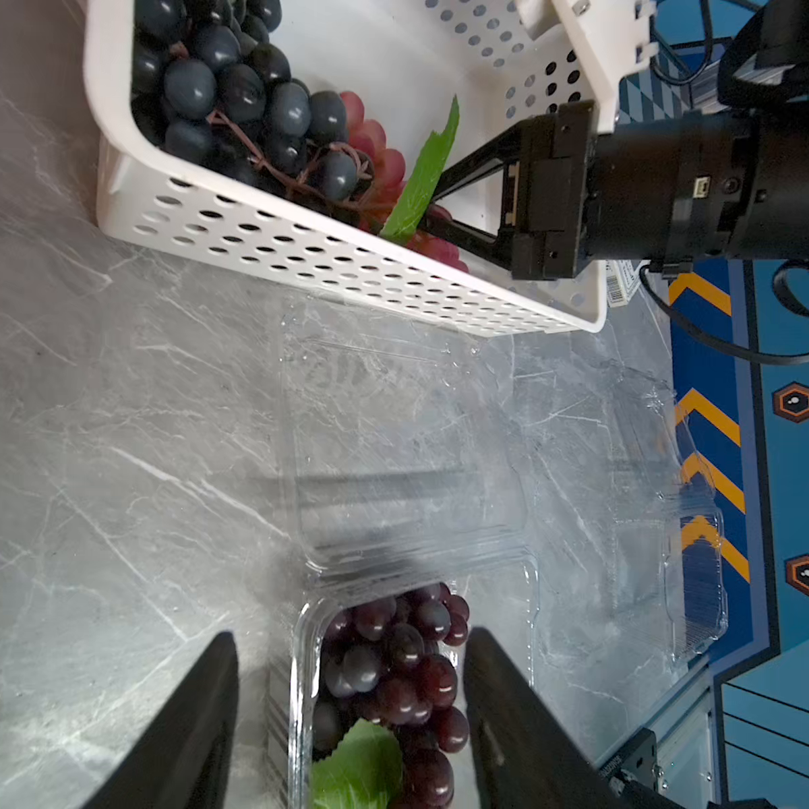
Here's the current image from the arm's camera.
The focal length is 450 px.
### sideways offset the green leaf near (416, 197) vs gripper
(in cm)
Right 2.9cm

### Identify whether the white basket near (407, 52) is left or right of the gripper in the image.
Right

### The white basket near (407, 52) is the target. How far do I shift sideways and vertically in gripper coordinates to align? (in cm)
Right 3.6cm and up 14.6cm

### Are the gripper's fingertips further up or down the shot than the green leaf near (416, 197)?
Down

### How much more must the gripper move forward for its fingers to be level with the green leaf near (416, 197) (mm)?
~170mm

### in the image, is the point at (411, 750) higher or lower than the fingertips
Lower

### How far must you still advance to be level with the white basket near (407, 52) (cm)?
~31.3cm

